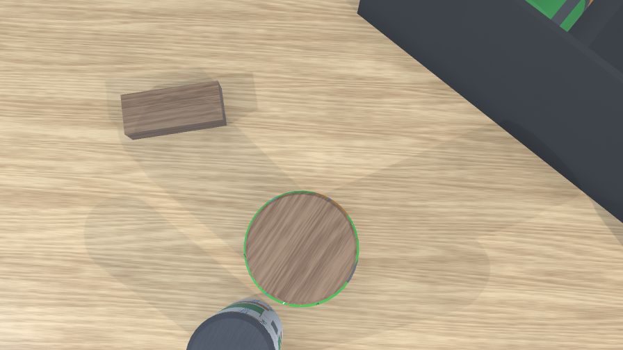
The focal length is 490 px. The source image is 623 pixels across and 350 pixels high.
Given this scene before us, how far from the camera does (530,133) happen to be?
479 mm

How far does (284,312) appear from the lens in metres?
0.476

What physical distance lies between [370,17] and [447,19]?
0.111 meters

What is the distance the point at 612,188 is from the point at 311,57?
1.044 ft

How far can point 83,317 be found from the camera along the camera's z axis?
47.3cm

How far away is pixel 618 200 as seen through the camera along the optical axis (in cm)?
46.6

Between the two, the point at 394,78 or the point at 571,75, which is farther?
the point at 394,78

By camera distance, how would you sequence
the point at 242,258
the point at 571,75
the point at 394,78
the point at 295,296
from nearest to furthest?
the point at 295,296 < the point at 571,75 < the point at 242,258 < the point at 394,78

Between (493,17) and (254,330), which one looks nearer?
(254,330)

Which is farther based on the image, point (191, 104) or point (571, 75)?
point (191, 104)

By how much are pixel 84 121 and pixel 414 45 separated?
1.137 ft

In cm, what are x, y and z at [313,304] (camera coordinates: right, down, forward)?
(0.2, 9.5, 36.0)

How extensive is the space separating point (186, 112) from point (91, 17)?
160 mm

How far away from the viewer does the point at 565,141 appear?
44.7 cm

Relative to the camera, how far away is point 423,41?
1.574 ft

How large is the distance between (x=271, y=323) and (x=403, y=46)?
1.015ft

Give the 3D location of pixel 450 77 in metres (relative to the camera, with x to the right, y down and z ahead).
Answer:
(0.141, -0.100, 0.500)

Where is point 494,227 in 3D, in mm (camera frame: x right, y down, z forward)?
(183, 53, 492)

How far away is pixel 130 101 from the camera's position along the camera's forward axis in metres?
0.485

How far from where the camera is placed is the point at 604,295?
482 mm

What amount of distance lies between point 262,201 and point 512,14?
10.94 inches

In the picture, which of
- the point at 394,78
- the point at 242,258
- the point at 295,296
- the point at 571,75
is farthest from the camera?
the point at 394,78

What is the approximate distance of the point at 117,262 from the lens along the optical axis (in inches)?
18.97
